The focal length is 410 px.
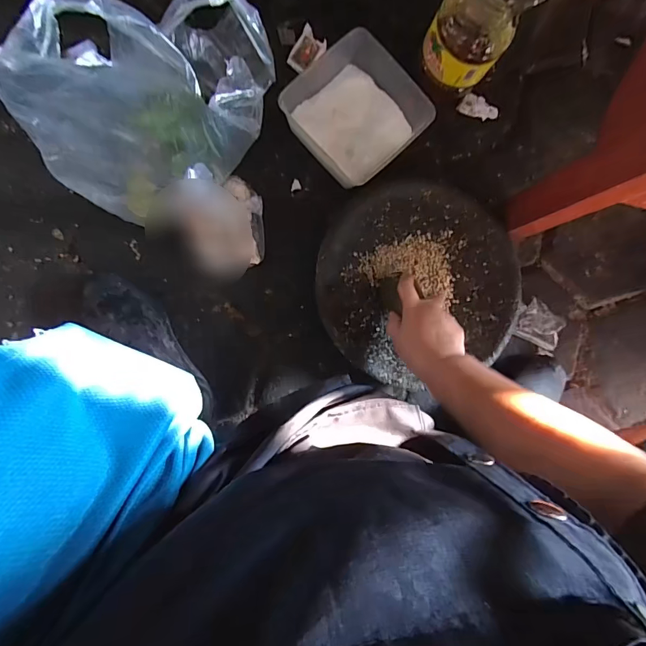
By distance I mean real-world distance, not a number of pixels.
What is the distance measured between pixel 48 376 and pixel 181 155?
0.299 m

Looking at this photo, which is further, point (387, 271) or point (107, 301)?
point (387, 271)

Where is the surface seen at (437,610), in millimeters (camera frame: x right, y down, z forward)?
(40, 99, 142)

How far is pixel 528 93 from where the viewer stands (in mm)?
681

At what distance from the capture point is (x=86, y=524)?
0.793 feet

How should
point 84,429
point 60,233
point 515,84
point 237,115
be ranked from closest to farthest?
1. point 84,429
2. point 237,115
3. point 60,233
4. point 515,84

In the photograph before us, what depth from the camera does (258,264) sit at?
609 mm

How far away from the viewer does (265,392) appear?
619mm

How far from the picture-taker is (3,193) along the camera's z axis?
0.570 meters

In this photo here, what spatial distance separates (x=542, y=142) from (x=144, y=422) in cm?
71.3

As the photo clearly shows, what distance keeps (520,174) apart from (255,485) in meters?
0.660

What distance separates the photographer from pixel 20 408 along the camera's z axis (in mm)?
242

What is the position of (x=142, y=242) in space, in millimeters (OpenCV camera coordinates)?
(-261, -117, 595)

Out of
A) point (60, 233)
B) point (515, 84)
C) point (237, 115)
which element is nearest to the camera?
point (237, 115)

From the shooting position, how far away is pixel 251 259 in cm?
60.3

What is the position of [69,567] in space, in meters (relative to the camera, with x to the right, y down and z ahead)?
(-0.141, 0.136, 0.229)

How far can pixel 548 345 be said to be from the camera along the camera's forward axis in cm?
66.0

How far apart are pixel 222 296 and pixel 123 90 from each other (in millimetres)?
284

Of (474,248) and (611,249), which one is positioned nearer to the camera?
(474,248)

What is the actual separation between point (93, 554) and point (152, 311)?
0.348 meters

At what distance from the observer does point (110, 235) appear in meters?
0.589

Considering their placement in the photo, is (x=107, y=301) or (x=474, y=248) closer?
(x=107, y=301)

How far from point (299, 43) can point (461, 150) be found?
300mm
